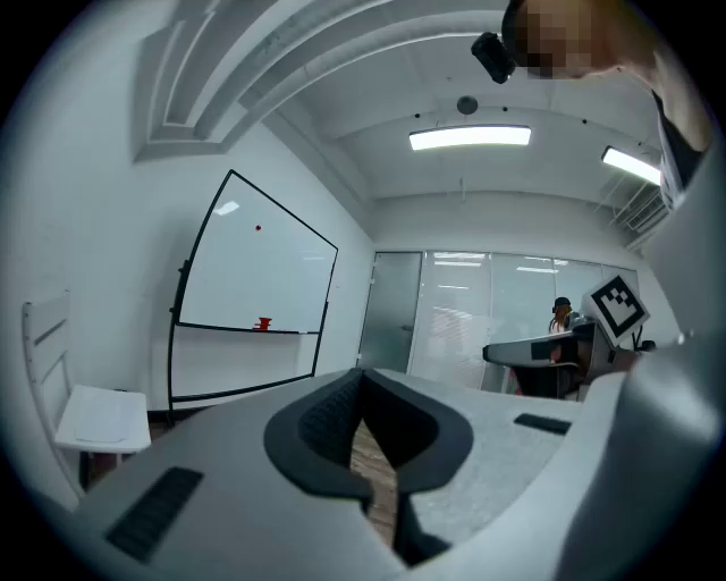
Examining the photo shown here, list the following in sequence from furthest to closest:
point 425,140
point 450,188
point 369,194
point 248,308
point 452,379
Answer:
point 369,194
point 450,188
point 452,379
point 425,140
point 248,308

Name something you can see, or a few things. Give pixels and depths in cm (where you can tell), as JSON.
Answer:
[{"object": "magnet", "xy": [258, 228], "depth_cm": 97.4}, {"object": "person", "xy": [562, 323]}]

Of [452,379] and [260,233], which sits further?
[452,379]

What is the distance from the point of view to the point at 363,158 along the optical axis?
7.728ft

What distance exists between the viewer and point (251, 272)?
0.973 meters

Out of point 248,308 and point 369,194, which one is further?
point 369,194

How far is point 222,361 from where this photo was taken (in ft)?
3.478

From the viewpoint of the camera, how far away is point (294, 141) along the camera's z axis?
1.557 m

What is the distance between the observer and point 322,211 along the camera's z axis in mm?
1931

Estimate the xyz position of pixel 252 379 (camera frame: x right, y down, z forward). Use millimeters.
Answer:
(-991, 835, 1287)

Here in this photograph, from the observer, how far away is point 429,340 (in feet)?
8.219

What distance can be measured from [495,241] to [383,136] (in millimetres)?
2359

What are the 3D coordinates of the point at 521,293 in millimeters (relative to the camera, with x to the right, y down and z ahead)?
(2414, 86, 2039)

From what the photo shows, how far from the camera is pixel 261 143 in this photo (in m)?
1.108

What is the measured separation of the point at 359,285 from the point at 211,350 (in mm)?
2225

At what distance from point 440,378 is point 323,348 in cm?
179.9

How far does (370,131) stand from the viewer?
183.7cm

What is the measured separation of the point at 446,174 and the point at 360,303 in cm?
261.5
